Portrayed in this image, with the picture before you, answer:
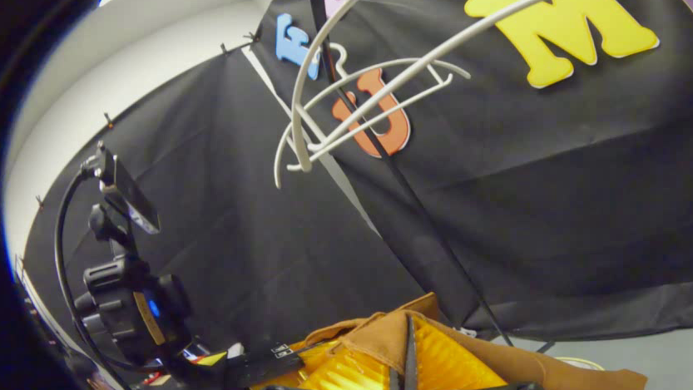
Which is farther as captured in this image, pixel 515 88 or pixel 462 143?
pixel 462 143

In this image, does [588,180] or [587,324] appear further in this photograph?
[587,324]

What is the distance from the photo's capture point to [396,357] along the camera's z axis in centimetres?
9.2

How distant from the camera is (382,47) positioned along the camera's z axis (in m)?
0.605

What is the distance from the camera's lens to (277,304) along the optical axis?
3.286 feet

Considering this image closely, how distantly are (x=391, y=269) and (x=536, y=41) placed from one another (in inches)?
39.34

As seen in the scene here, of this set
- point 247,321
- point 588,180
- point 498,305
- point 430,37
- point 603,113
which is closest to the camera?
point 603,113

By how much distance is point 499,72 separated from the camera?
435 millimetres

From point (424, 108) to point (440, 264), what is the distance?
66.1cm

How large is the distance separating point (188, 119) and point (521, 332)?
5.847 ft

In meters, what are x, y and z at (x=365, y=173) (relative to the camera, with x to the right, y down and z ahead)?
(0.069, -0.091, 0.979)

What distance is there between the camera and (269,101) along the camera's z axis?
106.8cm

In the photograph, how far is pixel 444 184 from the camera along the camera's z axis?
70.3cm

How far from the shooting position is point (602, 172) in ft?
1.174

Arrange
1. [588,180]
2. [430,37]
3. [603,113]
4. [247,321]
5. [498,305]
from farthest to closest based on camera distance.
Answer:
[247,321], [498,305], [430,37], [588,180], [603,113]

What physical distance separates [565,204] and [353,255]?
30.49 inches

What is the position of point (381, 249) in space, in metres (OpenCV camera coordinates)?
(0.137, 0.247, 1.046)

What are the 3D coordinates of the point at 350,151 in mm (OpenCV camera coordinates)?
(12, -182, 981)

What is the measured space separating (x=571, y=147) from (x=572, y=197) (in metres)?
0.138

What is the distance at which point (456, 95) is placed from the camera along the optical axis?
54.0cm

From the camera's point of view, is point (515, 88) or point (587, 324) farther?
point (587, 324)

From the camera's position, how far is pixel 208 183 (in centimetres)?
101.6

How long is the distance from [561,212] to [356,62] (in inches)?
28.25
